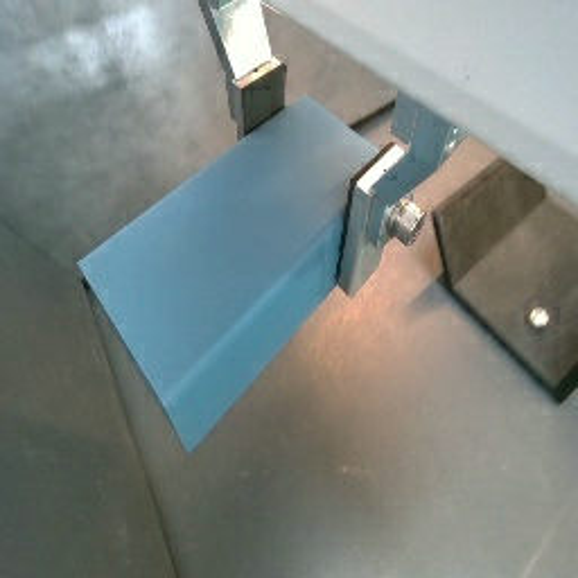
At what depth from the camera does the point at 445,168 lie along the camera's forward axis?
1.015 ft

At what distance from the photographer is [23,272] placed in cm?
20.3

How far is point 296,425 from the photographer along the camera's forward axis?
196 millimetres

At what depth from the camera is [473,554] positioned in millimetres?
165

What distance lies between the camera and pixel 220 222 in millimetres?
122

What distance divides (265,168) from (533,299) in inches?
7.81

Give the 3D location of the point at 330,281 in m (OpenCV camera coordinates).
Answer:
(0.019, -0.003, 0.139)

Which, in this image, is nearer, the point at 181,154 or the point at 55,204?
the point at 55,204

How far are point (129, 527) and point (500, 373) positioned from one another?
8.26 inches

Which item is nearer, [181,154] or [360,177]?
[360,177]

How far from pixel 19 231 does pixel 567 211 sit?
0.402 m

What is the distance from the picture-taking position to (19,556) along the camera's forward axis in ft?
0.392

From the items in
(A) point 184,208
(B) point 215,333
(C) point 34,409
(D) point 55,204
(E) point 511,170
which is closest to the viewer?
(B) point 215,333

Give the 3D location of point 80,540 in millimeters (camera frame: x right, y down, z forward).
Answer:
(-79, 73, 136)

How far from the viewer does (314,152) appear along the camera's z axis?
14.2 centimetres

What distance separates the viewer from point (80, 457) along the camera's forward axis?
15.8 centimetres

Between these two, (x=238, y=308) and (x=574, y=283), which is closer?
(x=238, y=308)

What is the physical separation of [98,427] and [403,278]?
0.199 meters

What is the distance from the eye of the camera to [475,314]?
0.227m

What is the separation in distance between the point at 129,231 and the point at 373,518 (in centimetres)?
14.8

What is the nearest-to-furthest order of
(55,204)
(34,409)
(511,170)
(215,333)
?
(215,333)
(34,409)
(55,204)
(511,170)

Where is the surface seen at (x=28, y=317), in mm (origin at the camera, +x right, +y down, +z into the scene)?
(-134, 10, 185)

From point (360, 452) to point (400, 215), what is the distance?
11.1 cm
